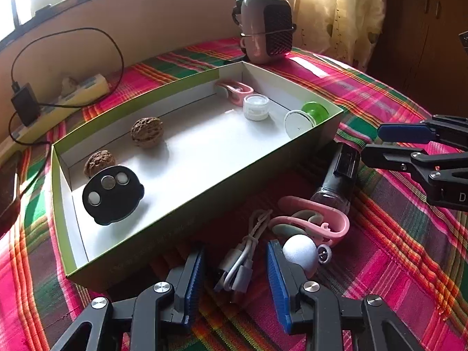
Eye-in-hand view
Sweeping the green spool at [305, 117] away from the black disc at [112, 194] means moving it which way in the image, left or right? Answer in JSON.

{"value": "right"}

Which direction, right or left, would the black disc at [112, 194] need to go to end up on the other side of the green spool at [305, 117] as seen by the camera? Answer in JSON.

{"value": "right"}

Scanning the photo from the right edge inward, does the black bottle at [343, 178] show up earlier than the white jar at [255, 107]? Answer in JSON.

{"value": "yes"}

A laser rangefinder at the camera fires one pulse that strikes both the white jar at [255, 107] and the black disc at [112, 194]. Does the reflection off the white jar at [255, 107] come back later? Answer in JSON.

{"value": "yes"}

